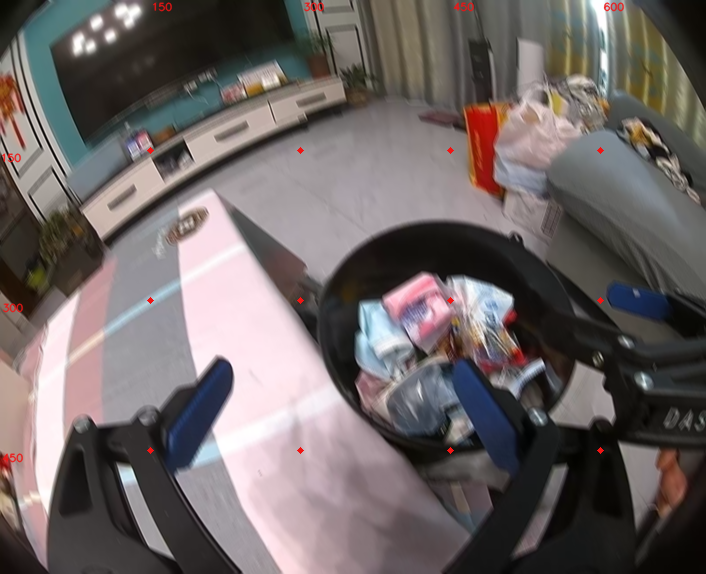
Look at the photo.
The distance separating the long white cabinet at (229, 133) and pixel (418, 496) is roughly 185.1 cm.
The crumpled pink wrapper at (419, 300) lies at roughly 21.1 cm from the camera.
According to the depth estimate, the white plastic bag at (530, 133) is 53.4 cm from the camera.
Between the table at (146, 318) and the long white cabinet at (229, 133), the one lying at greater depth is the long white cabinet.
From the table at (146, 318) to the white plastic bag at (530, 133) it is 92.6 cm.
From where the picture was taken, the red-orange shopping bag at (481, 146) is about 81.5 cm away.
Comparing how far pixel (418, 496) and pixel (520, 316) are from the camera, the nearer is pixel (418, 496).
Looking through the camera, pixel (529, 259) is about 20.7 cm away.
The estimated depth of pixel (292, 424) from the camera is 17.0 cm.
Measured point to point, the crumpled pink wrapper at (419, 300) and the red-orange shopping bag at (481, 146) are 91.5 cm apart.
